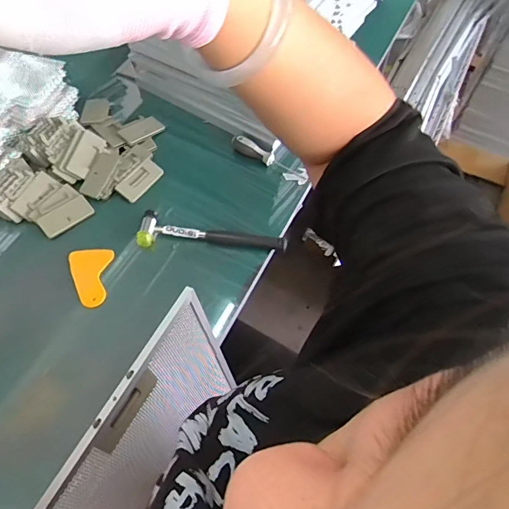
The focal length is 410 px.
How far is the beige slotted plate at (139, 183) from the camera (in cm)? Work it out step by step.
Opposite edges: (122, 196), (156, 164)
Actual size ≈ 8.6 cm
Size in the image = √((156 - 122)² + (196 - 164)²) = 47 px
Distance = focal length × actual size / size in the image = 410 × 8.6 / 47 = 75.0 cm
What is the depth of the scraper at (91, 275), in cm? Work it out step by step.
Opposite edges: (91, 249), (91, 308)
Actual size ≈ 9.5 cm
Size in the image = 308 - 249 = 59 px
Distance = focal length × actual size / size in the image = 410 × 9.5 / 59 = 66.0 cm
